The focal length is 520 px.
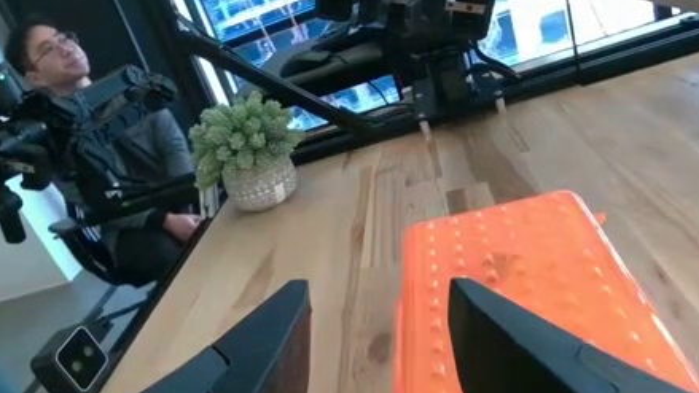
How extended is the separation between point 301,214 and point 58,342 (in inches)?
11.61

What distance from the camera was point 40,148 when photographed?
2.502 ft

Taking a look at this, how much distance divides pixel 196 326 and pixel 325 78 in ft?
2.494

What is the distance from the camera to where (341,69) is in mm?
1115

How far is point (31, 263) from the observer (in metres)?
2.952

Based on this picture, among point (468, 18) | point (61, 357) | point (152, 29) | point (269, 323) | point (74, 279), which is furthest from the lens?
point (74, 279)

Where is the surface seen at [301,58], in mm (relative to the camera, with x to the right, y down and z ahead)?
(-106, -306, 1151)

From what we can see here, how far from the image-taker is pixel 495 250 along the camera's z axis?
0.315 meters

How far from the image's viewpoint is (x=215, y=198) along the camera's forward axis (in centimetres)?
72.7

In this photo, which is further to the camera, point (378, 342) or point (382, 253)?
point (382, 253)

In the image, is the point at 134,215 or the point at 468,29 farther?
the point at 134,215

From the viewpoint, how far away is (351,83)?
1.131 meters

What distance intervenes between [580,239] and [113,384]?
0.383 meters

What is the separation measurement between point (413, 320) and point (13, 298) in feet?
11.737

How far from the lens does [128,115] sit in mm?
899

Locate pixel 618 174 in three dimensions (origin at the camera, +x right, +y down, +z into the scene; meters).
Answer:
(0.245, -0.020, 0.473)

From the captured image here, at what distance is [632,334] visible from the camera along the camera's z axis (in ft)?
0.744

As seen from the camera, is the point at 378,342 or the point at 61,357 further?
the point at 61,357

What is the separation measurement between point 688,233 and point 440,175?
268 millimetres

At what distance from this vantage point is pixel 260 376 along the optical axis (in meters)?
0.063

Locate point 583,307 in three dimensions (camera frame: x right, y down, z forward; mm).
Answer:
(113, 54, 249)

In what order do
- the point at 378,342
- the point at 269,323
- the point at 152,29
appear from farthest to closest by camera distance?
the point at 152,29
the point at 378,342
the point at 269,323

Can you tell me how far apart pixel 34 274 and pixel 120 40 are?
1.461 metres
